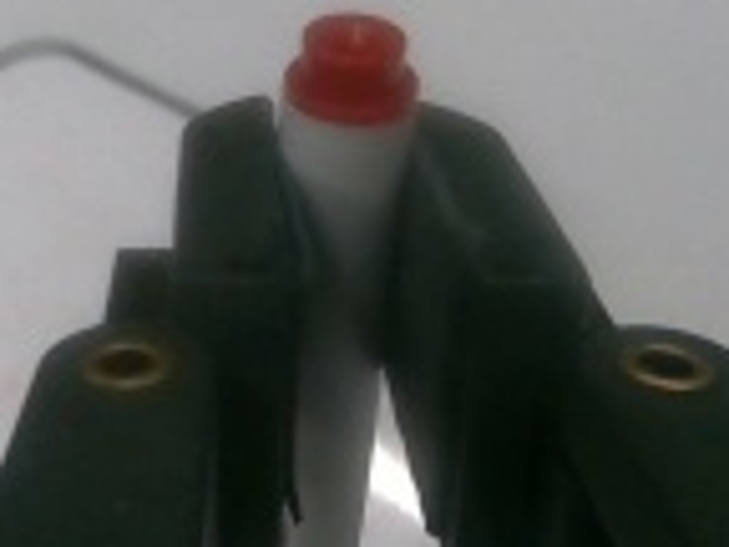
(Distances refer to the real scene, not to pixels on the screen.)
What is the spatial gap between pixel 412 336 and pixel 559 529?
0.064ft

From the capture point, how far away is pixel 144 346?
72mm

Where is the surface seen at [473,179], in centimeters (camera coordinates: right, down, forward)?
(0.8, -0.8, 8.9)

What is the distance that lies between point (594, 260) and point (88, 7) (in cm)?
17.3

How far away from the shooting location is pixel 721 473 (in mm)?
65

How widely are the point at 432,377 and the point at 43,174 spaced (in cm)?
22.0

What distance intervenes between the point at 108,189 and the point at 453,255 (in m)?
0.211

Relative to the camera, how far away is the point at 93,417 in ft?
0.215

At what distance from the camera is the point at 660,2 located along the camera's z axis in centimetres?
32.1

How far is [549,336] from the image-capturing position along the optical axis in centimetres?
7.8

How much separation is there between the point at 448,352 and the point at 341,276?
1.8 cm

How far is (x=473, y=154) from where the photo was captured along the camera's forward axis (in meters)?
0.093

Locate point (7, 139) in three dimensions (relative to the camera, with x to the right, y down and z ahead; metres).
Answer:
(-0.098, -0.037, 0.292)

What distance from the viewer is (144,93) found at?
11.86 inches

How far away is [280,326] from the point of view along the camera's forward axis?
3.10 inches

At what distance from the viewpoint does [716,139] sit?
0.942 ft

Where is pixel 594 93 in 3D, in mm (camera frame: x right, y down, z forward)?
(61, -49, 299)

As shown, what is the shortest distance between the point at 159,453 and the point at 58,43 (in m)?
0.277
